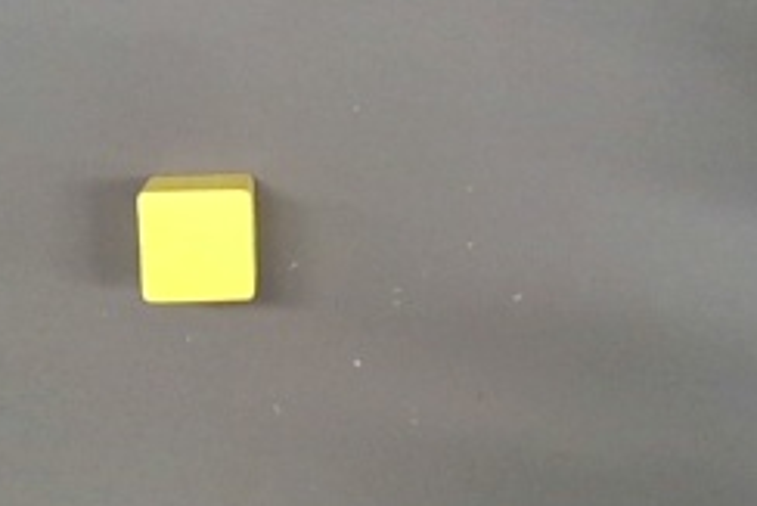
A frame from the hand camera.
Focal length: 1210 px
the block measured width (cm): 4.8
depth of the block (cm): 52.2
